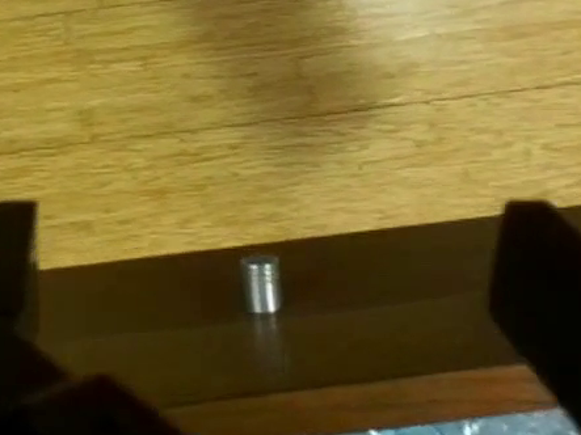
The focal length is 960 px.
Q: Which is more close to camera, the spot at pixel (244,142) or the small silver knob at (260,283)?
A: Depth-wise, of the spot at pixel (244,142) and the small silver knob at (260,283), the nearer is the small silver knob at (260,283).
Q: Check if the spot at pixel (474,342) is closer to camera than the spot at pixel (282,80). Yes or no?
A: Yes.
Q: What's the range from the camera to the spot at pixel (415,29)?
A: Seen from the camera, the spot at pixel (415,29) lies at a depth of 103.1cm.
